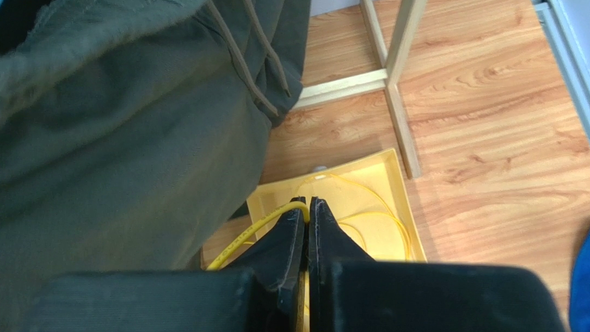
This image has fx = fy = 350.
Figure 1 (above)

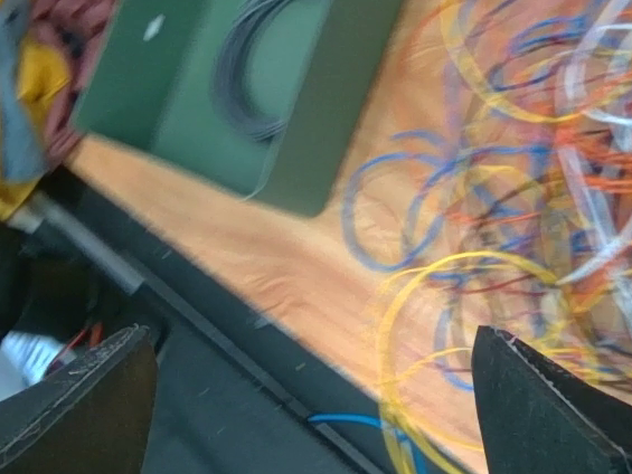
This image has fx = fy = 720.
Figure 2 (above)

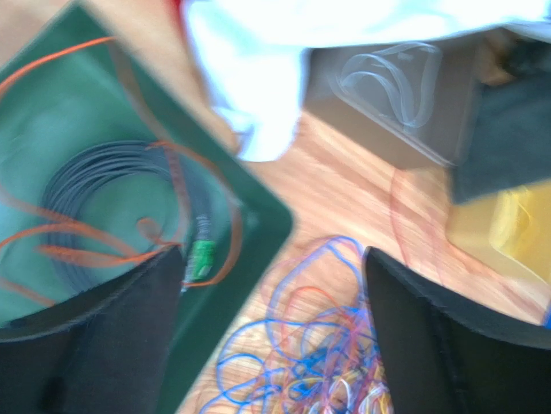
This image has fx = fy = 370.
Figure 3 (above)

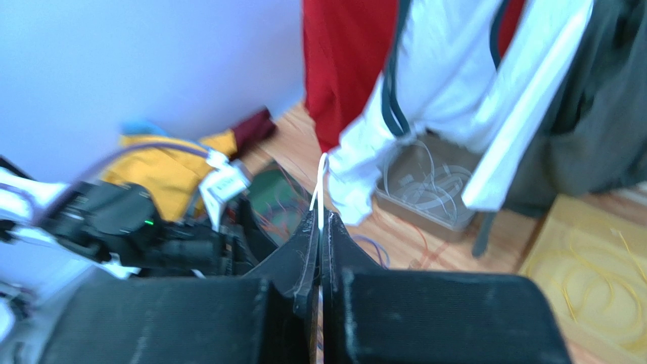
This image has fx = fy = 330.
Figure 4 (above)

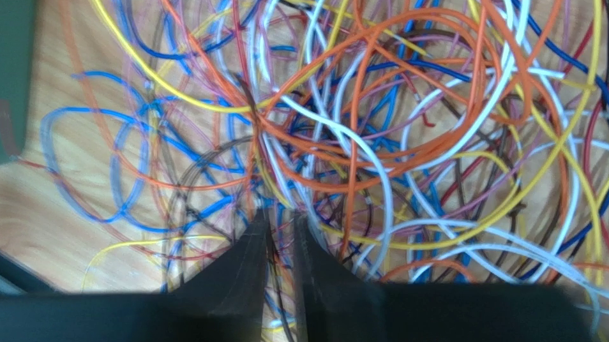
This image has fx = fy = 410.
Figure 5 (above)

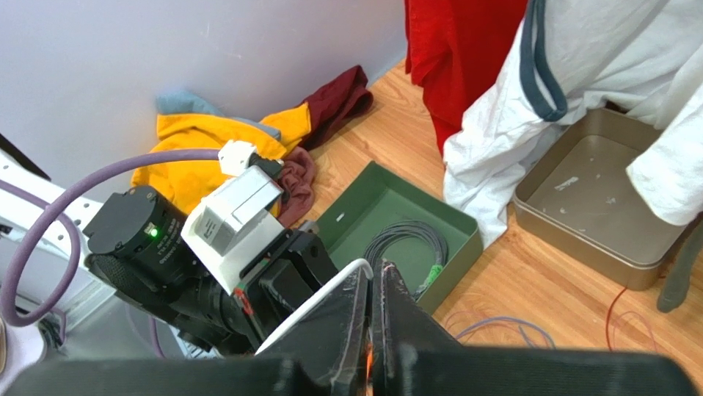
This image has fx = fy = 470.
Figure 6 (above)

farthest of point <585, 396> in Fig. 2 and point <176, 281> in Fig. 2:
Point <176, 281> in Fig. 2
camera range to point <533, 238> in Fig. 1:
16.5 inches
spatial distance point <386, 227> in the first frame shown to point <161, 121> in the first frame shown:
12.8 inches
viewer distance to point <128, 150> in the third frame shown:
10.7 inches
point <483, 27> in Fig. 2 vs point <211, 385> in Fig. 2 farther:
Point <211, 385> in Fig. 2
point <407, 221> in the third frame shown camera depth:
17.5 inches
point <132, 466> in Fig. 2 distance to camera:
5.0 inches
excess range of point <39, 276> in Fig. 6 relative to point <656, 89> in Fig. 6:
8.3 inches
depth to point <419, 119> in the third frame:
17.6 inches
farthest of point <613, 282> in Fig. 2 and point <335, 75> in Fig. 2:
Point <335, 75> in Fig. 2
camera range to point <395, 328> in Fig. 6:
3.4 inches
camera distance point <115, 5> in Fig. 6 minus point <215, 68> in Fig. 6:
-4.6 inches
